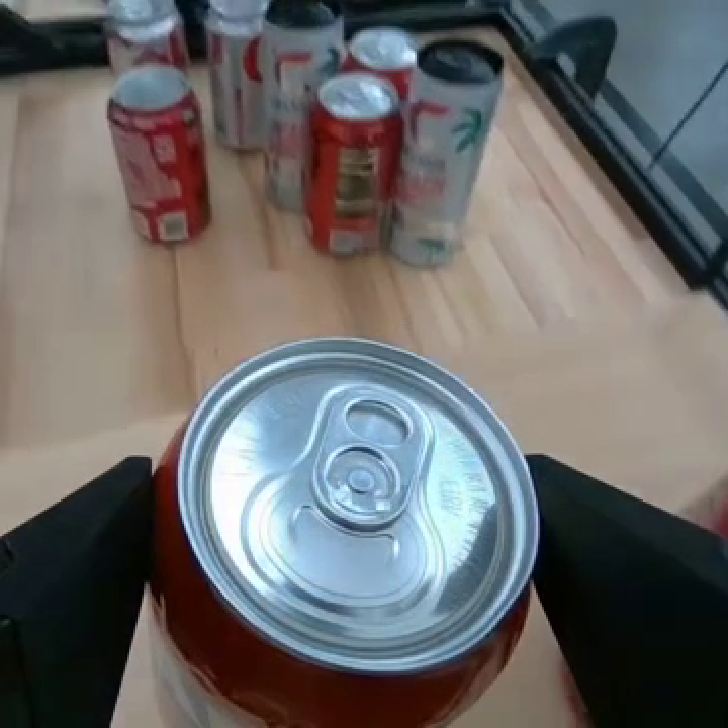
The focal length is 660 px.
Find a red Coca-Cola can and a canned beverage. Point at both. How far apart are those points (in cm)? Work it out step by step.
Red Coca-Cola can: at (154, 114), depth ≈ 43.9 cm
Canned beverage: at (348, 544), depth ≈ 8.9 cm
Offset across the image ≈ 21.6 cm
Depth offset = 43.9 − 8.9 = 35.0 cm
Total distance = √(offset across the image² + depth offset²) = √(21.6² + 35.0²) = 41.1 cm
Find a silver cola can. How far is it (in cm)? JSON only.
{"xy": [302, 41], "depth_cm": 43.8}
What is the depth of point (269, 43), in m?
0.450
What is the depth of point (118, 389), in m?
0.448
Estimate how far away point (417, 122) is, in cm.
42.4
